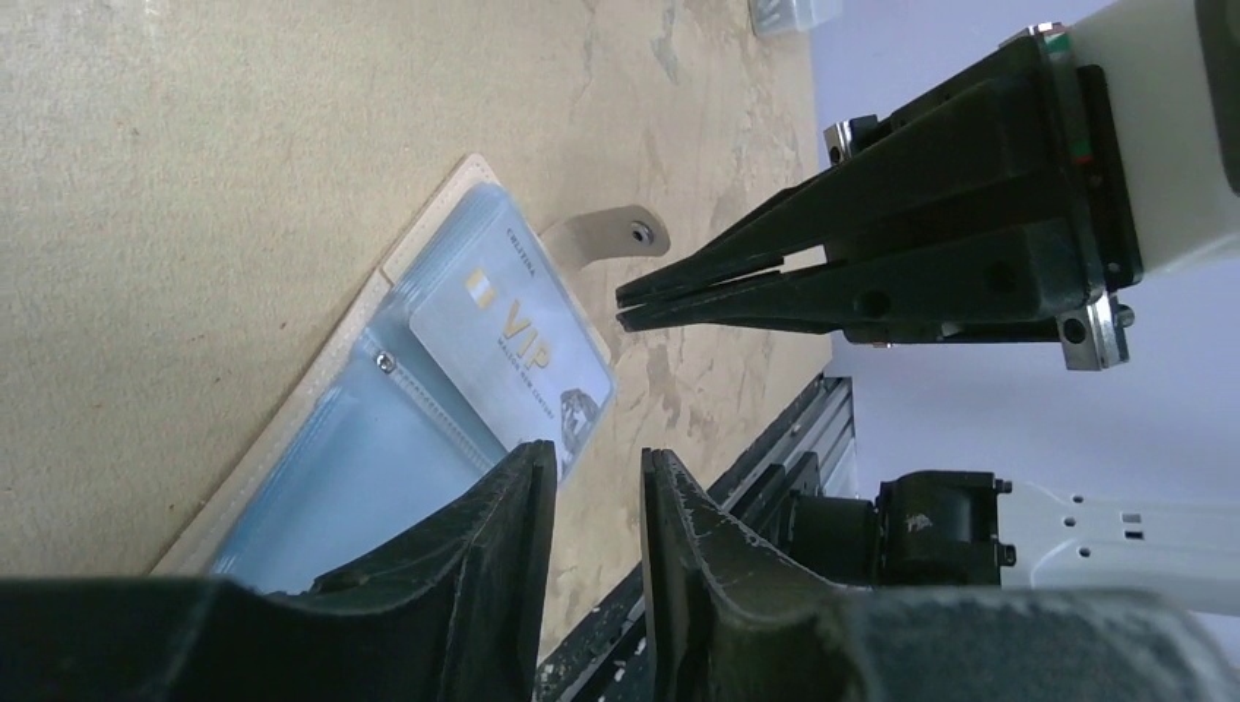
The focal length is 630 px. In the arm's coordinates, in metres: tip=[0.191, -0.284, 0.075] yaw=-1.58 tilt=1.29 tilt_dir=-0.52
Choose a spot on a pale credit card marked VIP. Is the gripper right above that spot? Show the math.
Pale credit card marked VIP: pixel (512, 351)
Going straight down, the gripper lands at: (419, 455)
Offset right in the picture ≈ 0.028 m
Offset up in the picture ≈ 0.033 m
Picture right, in the arm's axes = (cos(yaw), sin(yaw)) = (cos(-1.58), sin(-1.58)) = (-0.009, -1.000)
Picture up, in the arm's axes = (-sin(yaw), cos(yaw)) = (1.000, -0.009)
Move = offset right × picture right + offset up × picture up = 0.028 × (-0.009, -1.000) + 0.033 × (1.000, -0.009) = (0.033, -0.028) m
Goal = tip + move = (0.191, -0.284) + (0.033, -0.028) = (0.224, -0.312) m
Distance to move = √(0.033² + (-0.028)²) = 0.043 m
Lined up (within 0.02 m)? 0.043 ≥ 0.02, so no
